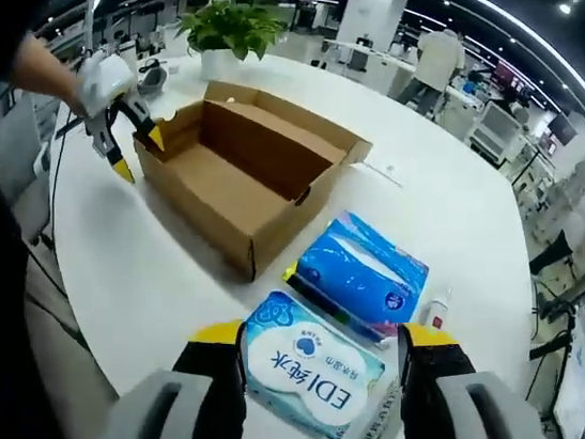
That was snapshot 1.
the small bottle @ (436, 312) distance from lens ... 22.8 cm
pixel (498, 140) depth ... 151.8 cm
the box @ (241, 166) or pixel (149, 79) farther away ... pixel (149, 79)
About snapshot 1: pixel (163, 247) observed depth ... 26.9 cm
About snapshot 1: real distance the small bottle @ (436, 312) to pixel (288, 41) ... 621.7 cm
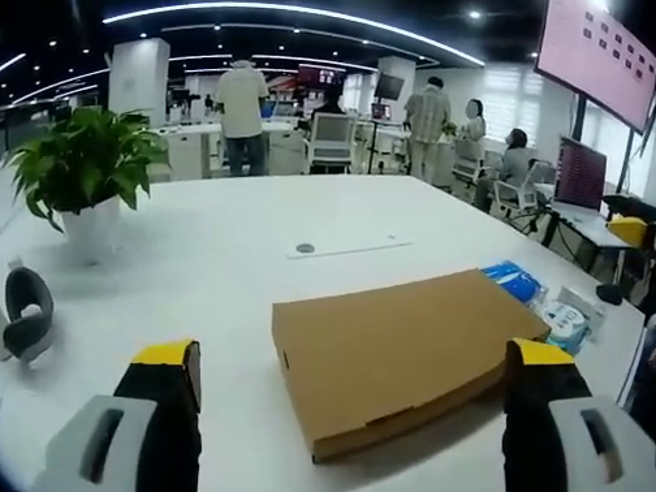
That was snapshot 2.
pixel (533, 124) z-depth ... 345.9 cm
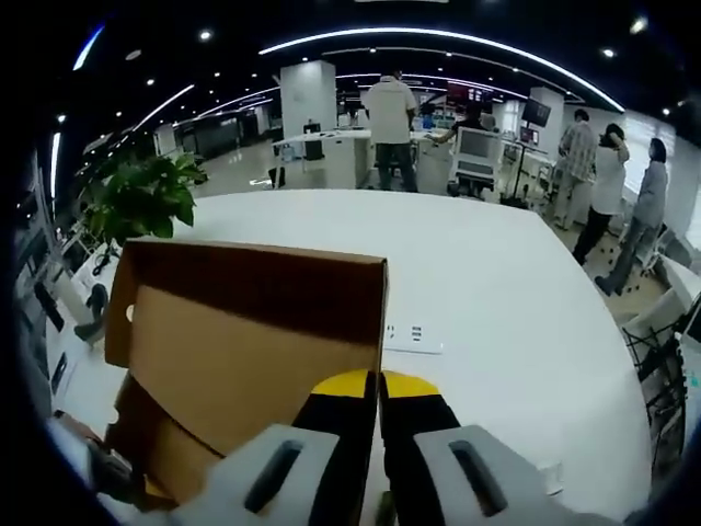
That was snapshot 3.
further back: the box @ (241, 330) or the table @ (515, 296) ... the table
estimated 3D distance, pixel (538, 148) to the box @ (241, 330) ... 361.8 cm
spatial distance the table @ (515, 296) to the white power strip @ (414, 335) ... 22.3 cm
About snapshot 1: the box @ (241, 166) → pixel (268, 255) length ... 19.4 cm
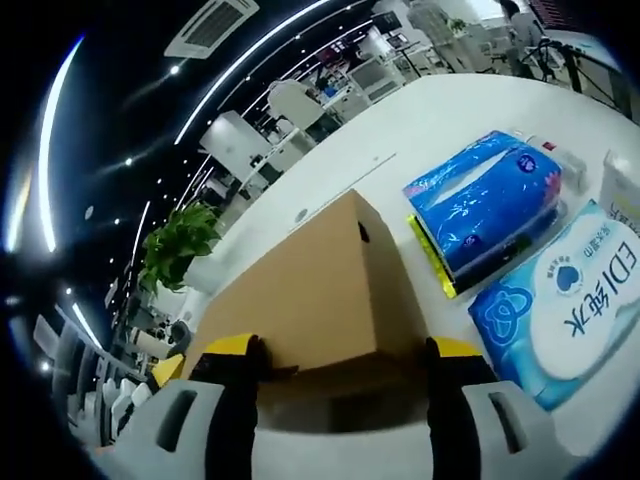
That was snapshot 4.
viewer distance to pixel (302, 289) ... 12.5 cm
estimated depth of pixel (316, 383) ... 8.9 cm
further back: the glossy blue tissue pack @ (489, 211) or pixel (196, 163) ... pixel (196, 163)
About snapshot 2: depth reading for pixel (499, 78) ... 388.6 cm
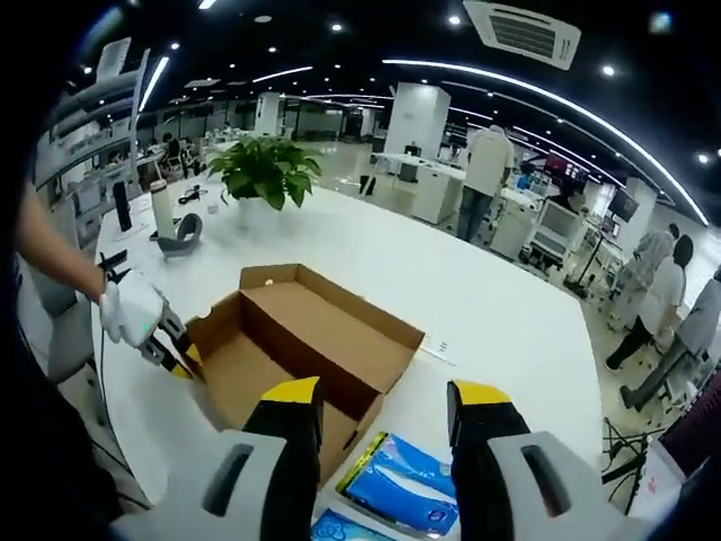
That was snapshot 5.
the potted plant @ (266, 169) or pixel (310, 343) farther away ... the potted plant @ (266, 169)
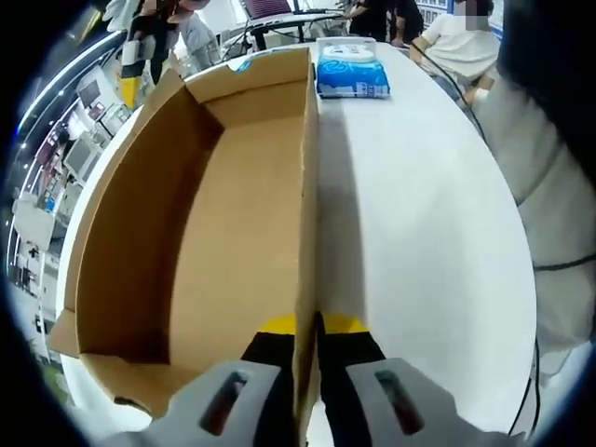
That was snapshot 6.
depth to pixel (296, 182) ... 17.0 cm
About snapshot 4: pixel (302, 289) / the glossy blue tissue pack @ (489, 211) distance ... 14.1 cm
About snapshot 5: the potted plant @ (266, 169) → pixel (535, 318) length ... 89.7 cm
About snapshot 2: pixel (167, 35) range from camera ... 356.0 cm
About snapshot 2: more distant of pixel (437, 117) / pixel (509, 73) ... pixel (509, 73)
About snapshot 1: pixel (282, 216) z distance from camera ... 22.0 cm
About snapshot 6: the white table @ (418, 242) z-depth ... 13.4 cm
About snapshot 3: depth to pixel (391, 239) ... 53.2 cm
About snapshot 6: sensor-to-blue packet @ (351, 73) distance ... 19.0 cm
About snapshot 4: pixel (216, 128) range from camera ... 424.9 cm
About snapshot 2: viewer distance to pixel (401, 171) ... 399.5 cm
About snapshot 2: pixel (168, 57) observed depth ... 416.3 cm
